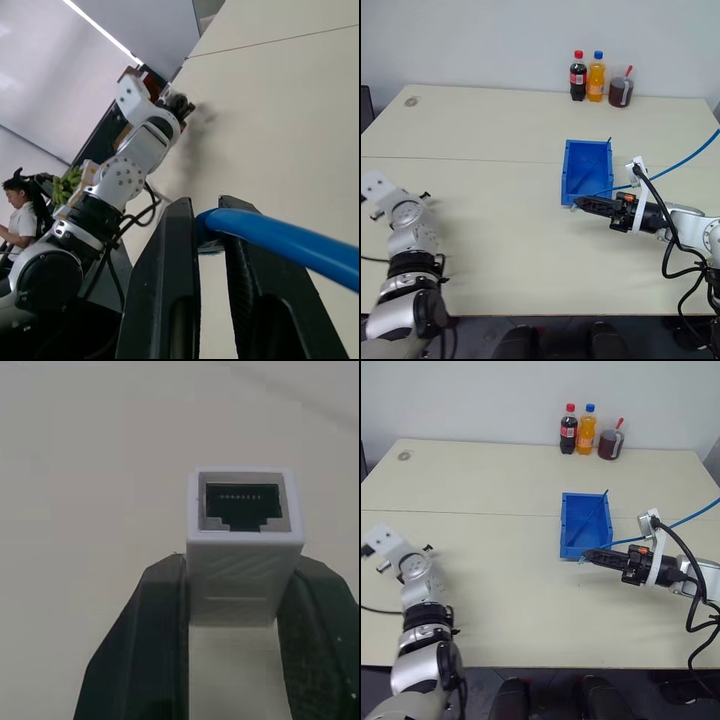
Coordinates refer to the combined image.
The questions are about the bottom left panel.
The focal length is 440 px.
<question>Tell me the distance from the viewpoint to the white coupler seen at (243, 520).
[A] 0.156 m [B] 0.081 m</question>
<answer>B</answer>
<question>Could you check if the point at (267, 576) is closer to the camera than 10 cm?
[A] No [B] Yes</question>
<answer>B</answer>
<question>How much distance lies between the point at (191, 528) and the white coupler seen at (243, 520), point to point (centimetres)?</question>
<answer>1.0 cm</answer>
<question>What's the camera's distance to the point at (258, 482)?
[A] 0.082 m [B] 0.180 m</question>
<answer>A</answer>
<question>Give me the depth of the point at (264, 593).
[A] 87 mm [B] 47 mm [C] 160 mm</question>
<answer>A</answer>
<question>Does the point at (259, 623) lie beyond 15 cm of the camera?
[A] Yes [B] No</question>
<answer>B</answer>
